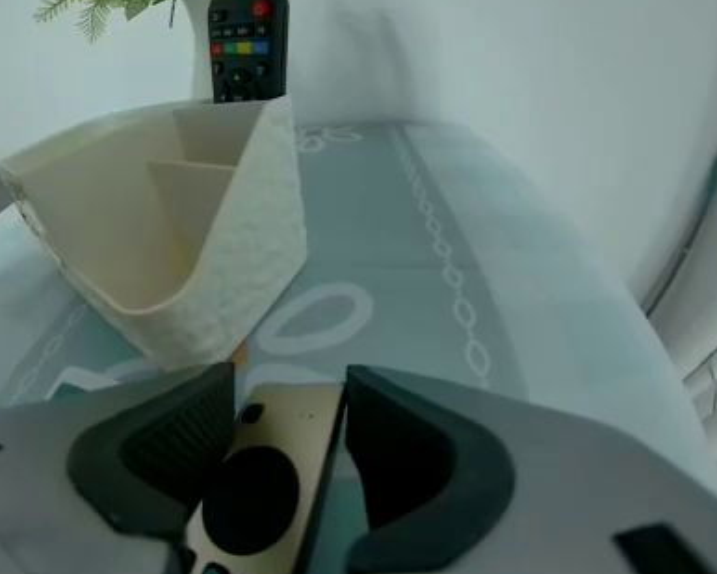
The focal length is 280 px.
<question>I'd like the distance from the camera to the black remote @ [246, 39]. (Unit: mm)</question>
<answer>Roughly 85mm.</answer>
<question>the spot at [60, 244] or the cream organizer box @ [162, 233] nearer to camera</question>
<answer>The spot at [60, 244].</answer>
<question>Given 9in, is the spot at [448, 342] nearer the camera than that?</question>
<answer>Yes.</answer>
